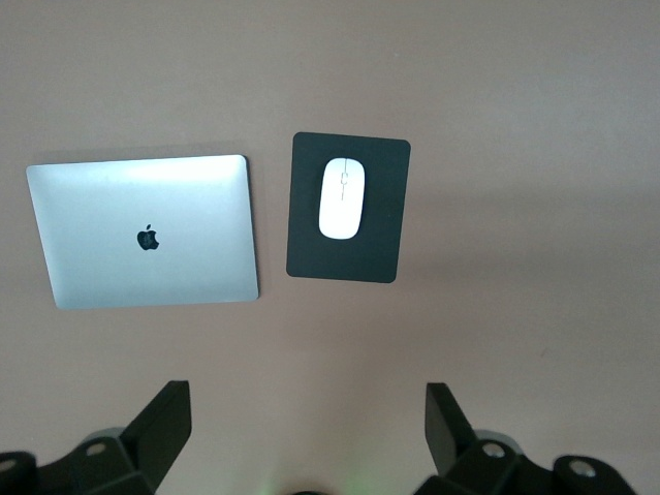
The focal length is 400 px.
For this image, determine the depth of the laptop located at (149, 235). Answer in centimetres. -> 57.7 cm
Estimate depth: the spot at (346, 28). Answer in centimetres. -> 52.8 cm
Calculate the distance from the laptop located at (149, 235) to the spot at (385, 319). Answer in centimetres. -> 37.3 cm
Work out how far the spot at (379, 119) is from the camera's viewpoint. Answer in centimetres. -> 55.4 cm
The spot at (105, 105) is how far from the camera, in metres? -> 0.544 m
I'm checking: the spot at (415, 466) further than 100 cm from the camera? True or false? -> false
